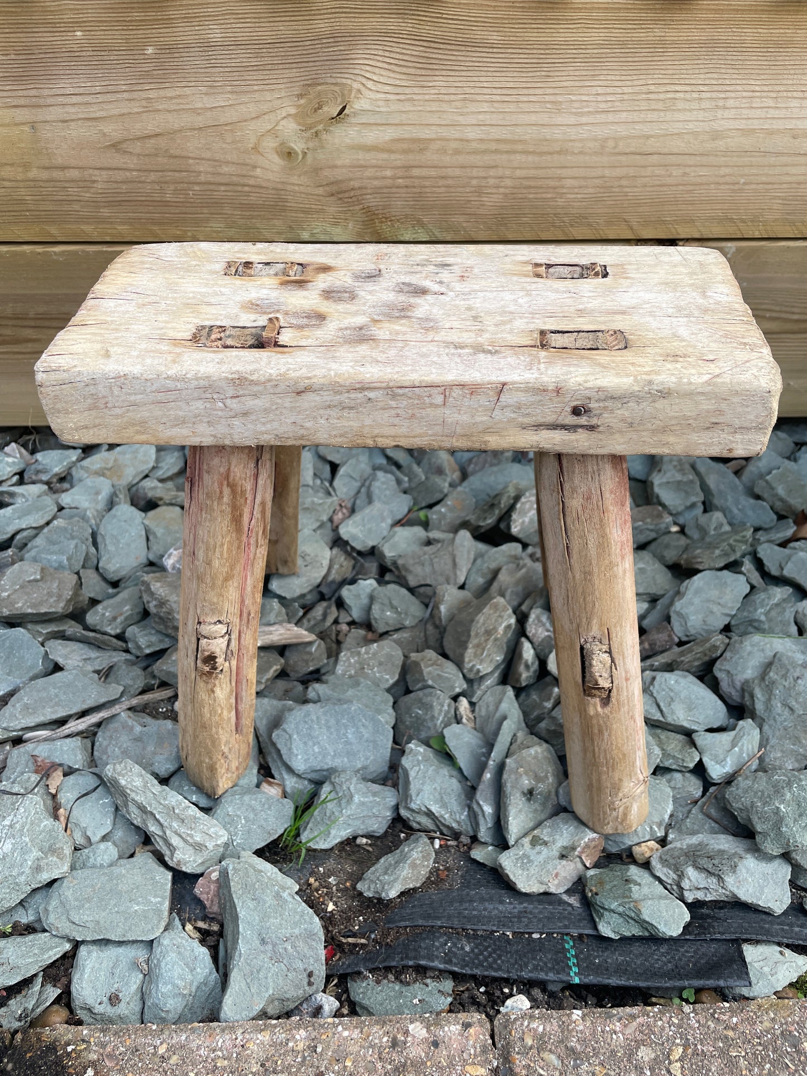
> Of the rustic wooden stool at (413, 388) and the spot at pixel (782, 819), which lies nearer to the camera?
The rustic wooden stool at (413, 388).
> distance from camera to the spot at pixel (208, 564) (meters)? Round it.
0.74 m.
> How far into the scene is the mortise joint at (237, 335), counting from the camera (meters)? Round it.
0.68 m.
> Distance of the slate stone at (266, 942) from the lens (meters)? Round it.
0.71 m.
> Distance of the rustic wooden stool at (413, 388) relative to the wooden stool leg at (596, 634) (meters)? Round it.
0.17 m.
